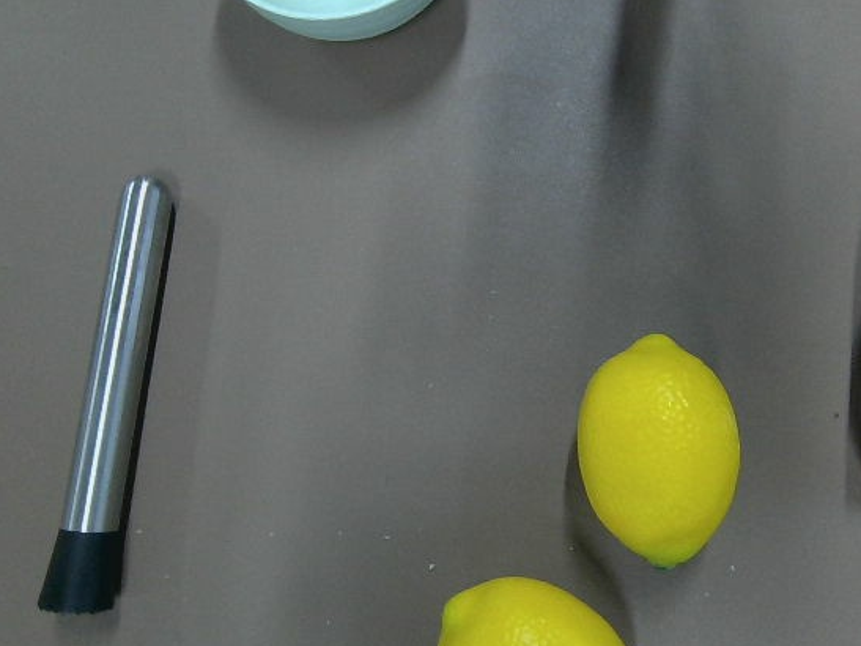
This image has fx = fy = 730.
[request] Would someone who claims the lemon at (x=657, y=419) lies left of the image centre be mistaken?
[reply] yes
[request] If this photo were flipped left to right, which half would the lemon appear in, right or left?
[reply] left
